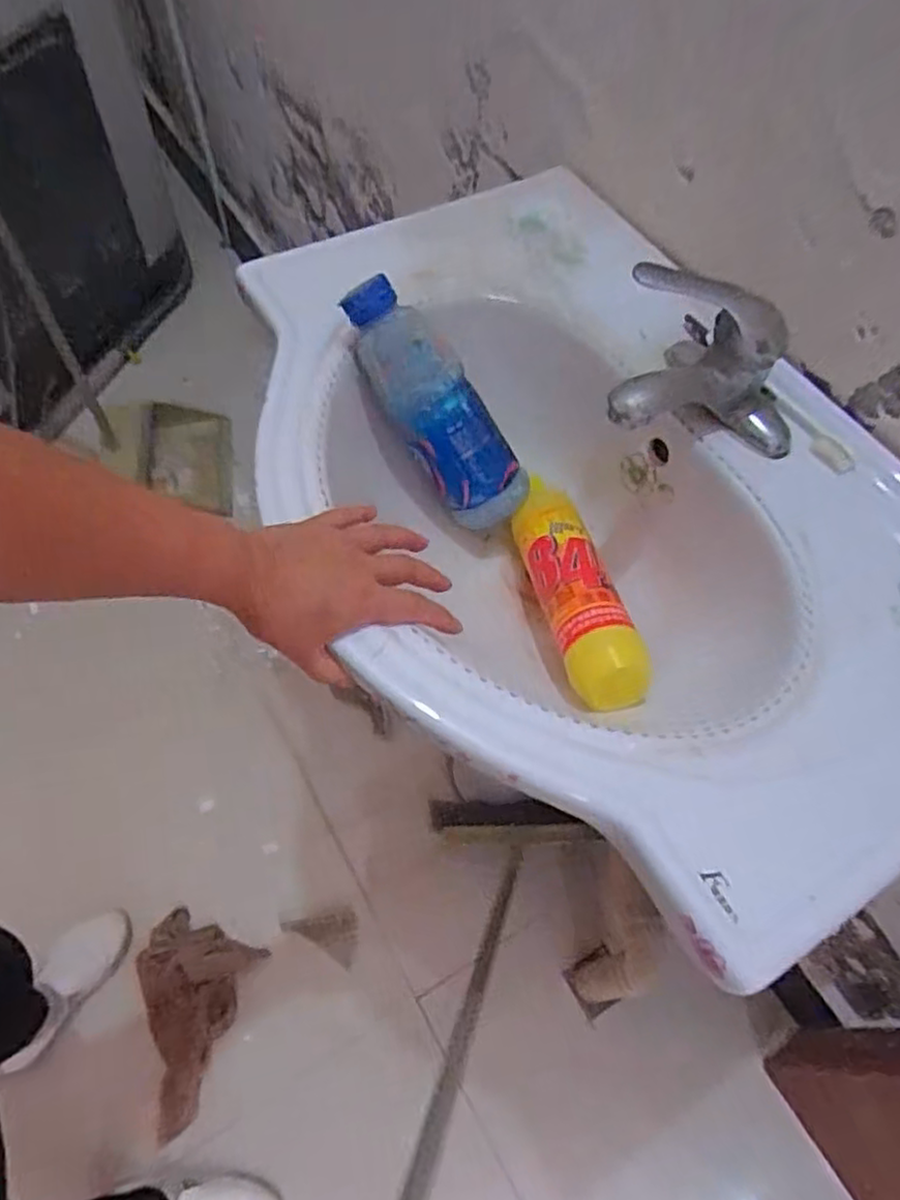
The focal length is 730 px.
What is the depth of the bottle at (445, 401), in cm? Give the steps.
Opposite edges: (358, 286), (502, 523)
Actual span ≈ 22.5 cm
Span in pixels = √((502 - 358)² + (523 - 286)²) = 277 px
Depth = focal length × actual span / span in pixels = 730 × 22.5 / 277 = 59.3 cm
